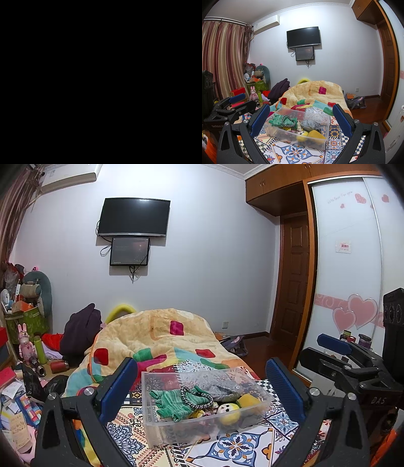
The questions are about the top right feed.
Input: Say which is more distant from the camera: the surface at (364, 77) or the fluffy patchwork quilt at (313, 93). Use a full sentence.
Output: Given the surface at (364, 77) and the fluffy patchwork quilt at (313, 93), the farther one from the lens is the surface at (364, 77).
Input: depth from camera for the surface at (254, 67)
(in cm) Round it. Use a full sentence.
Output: The z-distance from the camera to the surface at (254, 67) is 186 cm.
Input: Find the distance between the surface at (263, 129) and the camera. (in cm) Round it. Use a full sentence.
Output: From the lens, the surface at (263, 129) is about 31 cm away.
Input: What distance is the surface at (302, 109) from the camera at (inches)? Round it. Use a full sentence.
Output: The range from the camera to the surface at (302, 109) is 20 in.
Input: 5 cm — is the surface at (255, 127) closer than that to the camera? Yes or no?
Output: no
